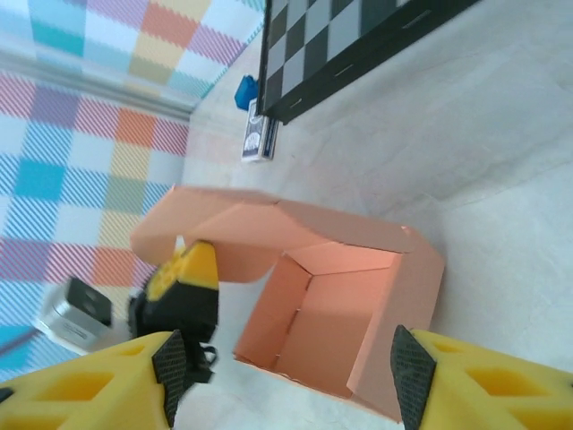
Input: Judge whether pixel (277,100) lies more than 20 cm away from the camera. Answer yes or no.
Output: yes
